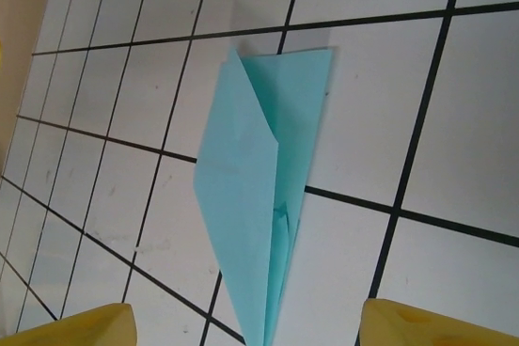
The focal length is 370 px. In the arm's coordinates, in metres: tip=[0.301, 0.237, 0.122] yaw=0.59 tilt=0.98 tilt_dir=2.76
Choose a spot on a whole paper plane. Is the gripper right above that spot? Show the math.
Whole paper plane: pixel (257, 210)
Where the gripper would land: (397, 307)
Error right in the picture: about -0.079 m
Error up in the picture: about 0.059 m
Picture right, in the arm's axes = (cos(yaw), sin(yaw)) = (cos(0.59), sin(0.59)) = (0.831, 0.556)
Picture up, in the arm's axes = (-sin(yaw), cos(yaw)) = (-0.556, 0.831)
Move = error right * picture right + error up * picture up = -0.079 * (0.831, 0.556) + 0.059 * (-0.556, 0.831) = (-0.098, 0.005) m
New position = tip + move = (0.301, 0.237) + (-0.098, 0.005) = (0.203, 0.242) m
Length of the move = sqrt((-0.098)^2 + 0.005^2) = 0.098 m
Lined up (within 0.02 m)? 0.098 >= 0.02, so no
